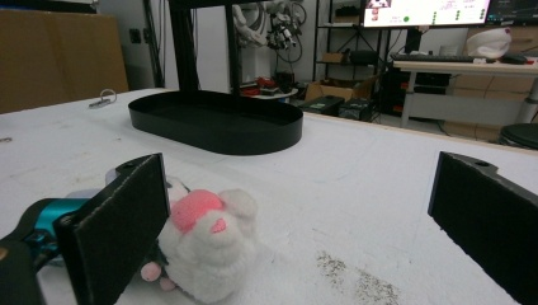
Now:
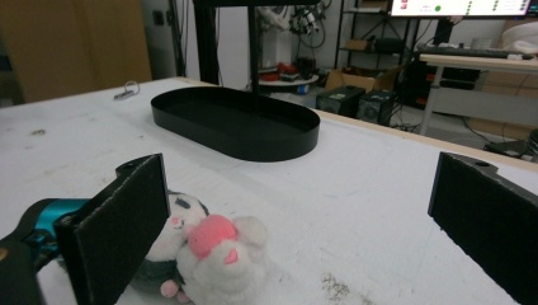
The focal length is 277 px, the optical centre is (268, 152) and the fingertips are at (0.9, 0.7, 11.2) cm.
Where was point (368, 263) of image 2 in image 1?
[363, 239]
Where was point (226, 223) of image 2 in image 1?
[211, 195]
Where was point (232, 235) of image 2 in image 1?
[219, 207]
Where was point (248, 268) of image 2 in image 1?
[237, 238]
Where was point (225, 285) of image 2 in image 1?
[213, 256]
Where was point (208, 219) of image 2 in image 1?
[191, 193]
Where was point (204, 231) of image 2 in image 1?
[188, 204]
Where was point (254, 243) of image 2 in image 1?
[243, 215]
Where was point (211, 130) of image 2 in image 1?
[193, 125]
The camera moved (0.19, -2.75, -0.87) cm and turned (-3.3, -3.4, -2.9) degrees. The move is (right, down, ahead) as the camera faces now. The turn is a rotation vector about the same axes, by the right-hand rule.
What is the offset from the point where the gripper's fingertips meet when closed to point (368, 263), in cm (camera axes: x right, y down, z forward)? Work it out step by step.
Match in image 1: (363, 239)
Lens distortion: small
With the camera's turn undone = (363, 239) rotated by (3.3, 3.4, 2.9) degrees = (376, 229)
Disparity in y = 229 − 263 = -34 px
Pixels from centre = 229 − 152 = 77 px
Depth = (focal length × move down − pixels from centre × move ahead) ÷ disparity = (277 × (-2.75) − 77 × (-0.87)) ÷ (-34) = (-761.75 − (-66.99)) ÷ (-34) = -694.76 ÷ (-34) = 20.4 cm
Right of the camera = (x − centre x) × depth ÷ focal length = (368 − 268) × 20.4 ÷ 277 = 7.4 cm
Down from the camera = (y − centre y) × depth ÷ focal length = (263 − 152) × 20.4 ÷ 277 = 8.2 cm
Offset = (right, down, depth) − fingertips = (7.4, 8.2, 20.4) − (0.9, 0.7, 11.2) = (6.5, 7.5, 9.2) cm
Between the fingers? no
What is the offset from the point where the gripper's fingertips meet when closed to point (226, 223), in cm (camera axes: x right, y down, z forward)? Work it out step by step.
Match in image 1: (211, 195)
Lens distortion: small
With the camera's turn undone = (211, 195) rotated by (3.3, 3.4, 2.9) degrees = (227, 176)
Disparity in y = 176 − 223 = -47 px
Pixels from centre = 176 − 152 = 24 px
Depth = (focal length × move down − pixels from centre × move ahead) ÷ disparity = (277 × (-2.75) − 24 × (-0.87)) ÷ (-47) = (-761.75 − (-20.88)) ÷ (-47) = -740.87 ÷ (-47) = 15.8 cm
Right of the camera = (x − centre x) × depth ÷ focal length = (226 − 268) × 15.8 ÷ 277 = -2.4 cm
Down from the camera = (y − centre y) × depth ÷ focal length = (223 − 152) × 15.8 ÷ 277 = 4.0 cm
Offset = (right, down, depth) − fingertips = (-2.4, 4.0, 15.8) − (0.9, 0.7, 11.2) = (-3.3, 3.3, 4.6) cm
Between the fingers? no
